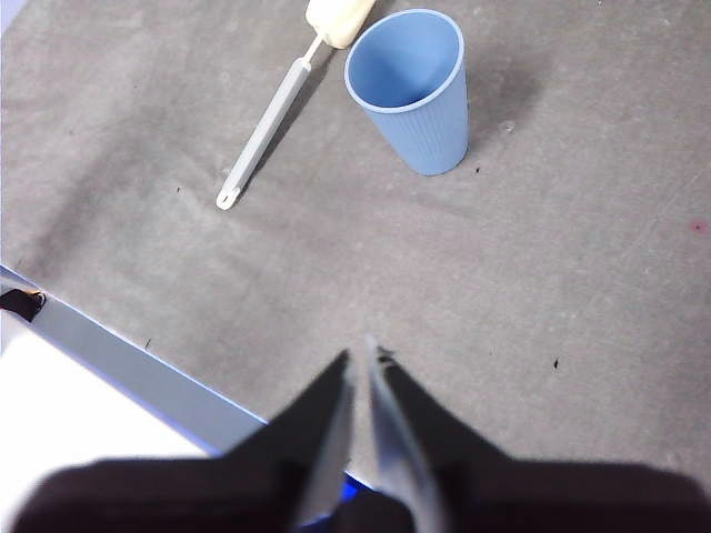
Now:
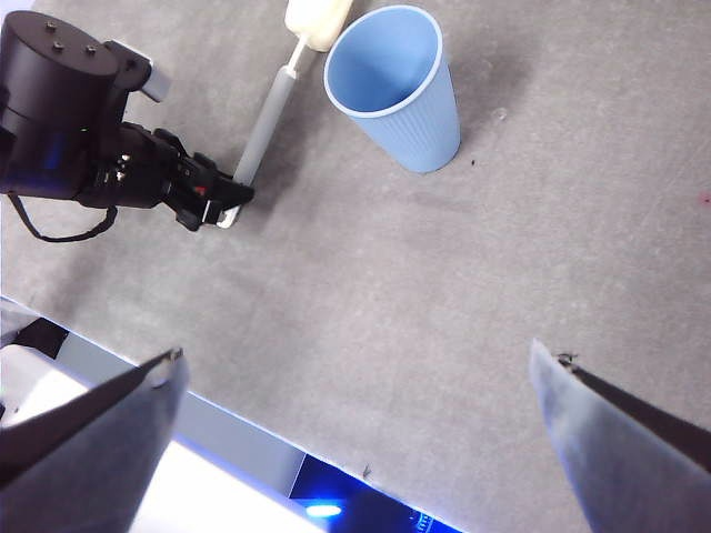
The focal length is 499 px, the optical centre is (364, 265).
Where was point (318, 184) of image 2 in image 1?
[323, 176]
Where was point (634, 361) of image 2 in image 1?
[616, 373]
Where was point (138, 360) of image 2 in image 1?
[123, 333]
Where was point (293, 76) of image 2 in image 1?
[308, 68]
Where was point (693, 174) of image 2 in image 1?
[686, 201]
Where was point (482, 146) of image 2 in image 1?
[488, 155]
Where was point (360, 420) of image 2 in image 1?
hidden
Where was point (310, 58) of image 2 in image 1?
[326, 53]
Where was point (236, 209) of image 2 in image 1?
[237, 192]
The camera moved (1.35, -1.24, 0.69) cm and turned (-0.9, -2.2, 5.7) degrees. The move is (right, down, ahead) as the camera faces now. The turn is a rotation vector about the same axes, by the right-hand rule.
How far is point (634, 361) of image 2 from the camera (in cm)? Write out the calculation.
Same point in image 1: (616, 373)
Lens distortion: small
With the camera's turn undone = (616, 373) rotated by (0.9, 2.2, -5.7) degrees = (649, 340)
Parallax in y = 340 − 361 = -21 px
Pixels from centre = 340 − 265 = 75 px
Depth = (focal length × move down − pixels from centre × move ahead) / parallax = (499 × (-1.24) − 75 × 0.69) / (-21) = (-618.76 − 51.75) / (-21) = -670.51 / (-21) = 31.9 cm
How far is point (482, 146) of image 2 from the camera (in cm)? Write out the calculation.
Same point in image 1: (488, 155)
Lens distortion: small
With the camera's turn undone = (488, 155) rotated by (0.9, 2.2, -5.7) degrees = (497, 133)
Parallax in x = 497 − 482 = 15 px
Pixels from centre = 497 − 364 = 133 px
Depth = (focal length × move right − pixels from centre × move ahead) / parallax = (499 × 1.35 − 133 × 0.69) / 15 = (673.65 − 91.77) / 15 = 581.88 / 15 = 38.8 cm
